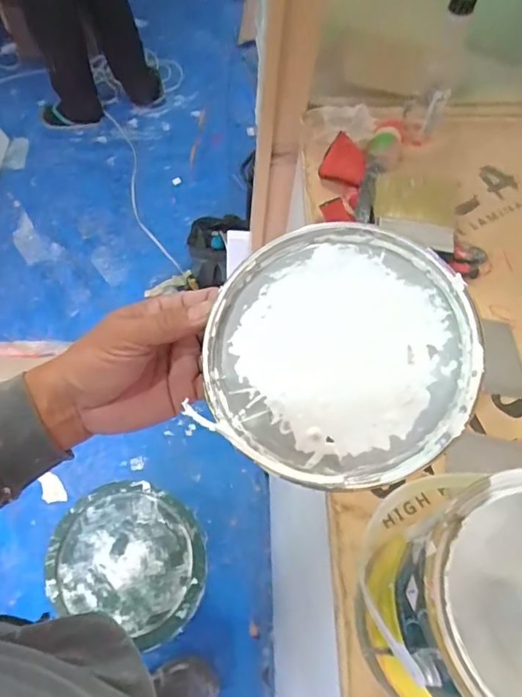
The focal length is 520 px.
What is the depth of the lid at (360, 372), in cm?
29.3
